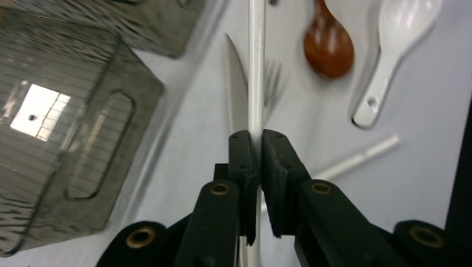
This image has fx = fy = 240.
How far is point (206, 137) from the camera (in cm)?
21.8
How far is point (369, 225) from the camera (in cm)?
5.6
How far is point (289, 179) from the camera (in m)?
0.08
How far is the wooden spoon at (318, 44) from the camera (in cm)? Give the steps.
True size ≈ 4.0 cm
Opposite edges: (305, 53), (343, 28)
Size in the image = √((343 − 305)² + (53 − 28)²) = 45 px
Distance from the camera = focal length × true size ÷ size in the image = 240 × 4.0 ÷ 45 = 21.3 cm
